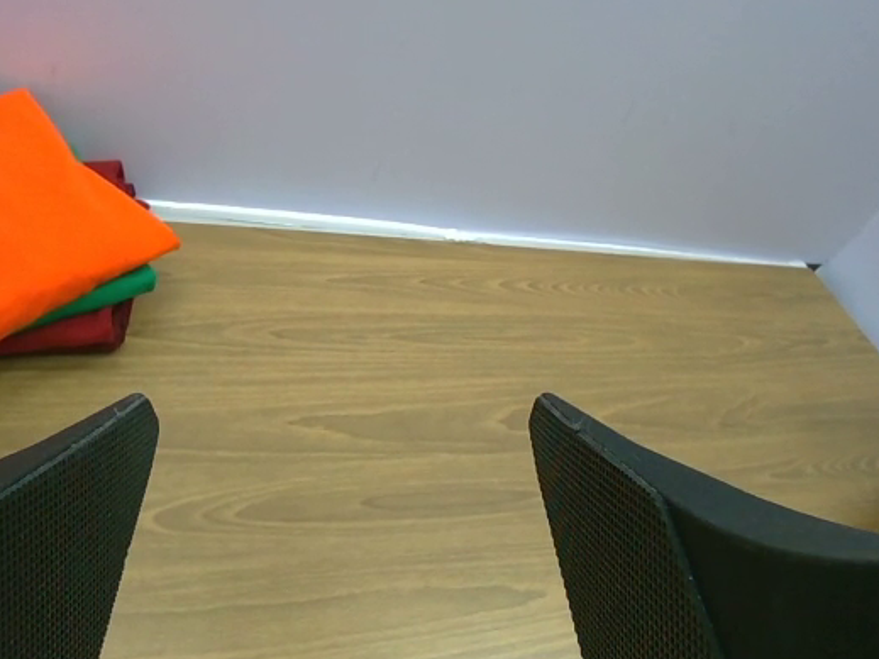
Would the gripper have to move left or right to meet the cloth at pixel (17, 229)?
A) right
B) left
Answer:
B
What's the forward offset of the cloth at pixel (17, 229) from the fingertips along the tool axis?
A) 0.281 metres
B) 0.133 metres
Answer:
A
